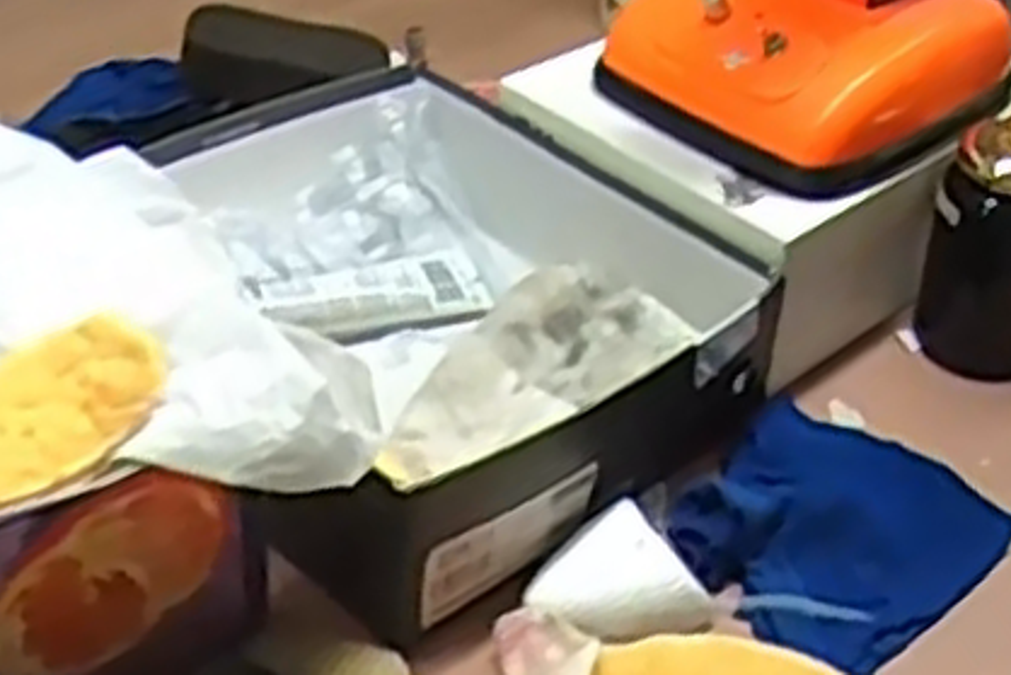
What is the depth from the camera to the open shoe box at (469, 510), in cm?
85.2
